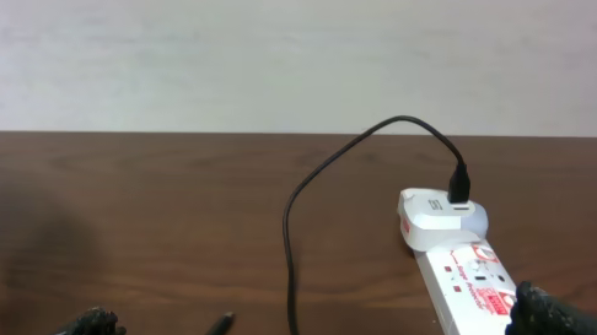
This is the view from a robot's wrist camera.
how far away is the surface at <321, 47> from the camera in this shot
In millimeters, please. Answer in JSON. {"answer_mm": 555}
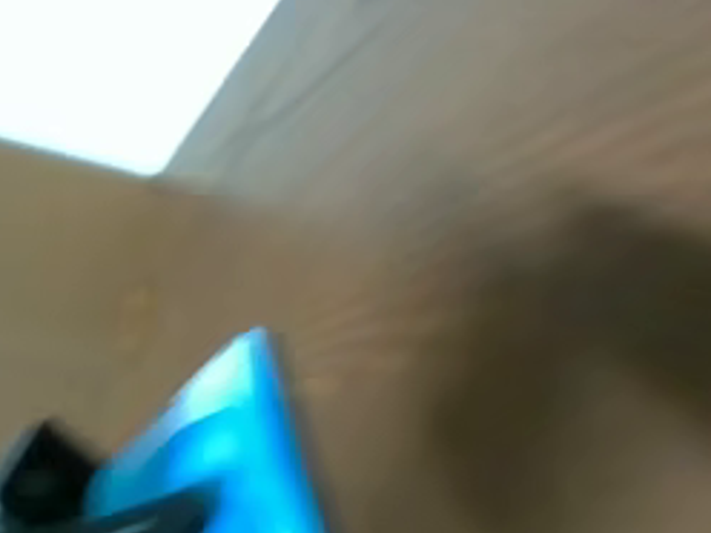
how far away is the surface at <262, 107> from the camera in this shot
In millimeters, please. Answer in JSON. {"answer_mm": 715}
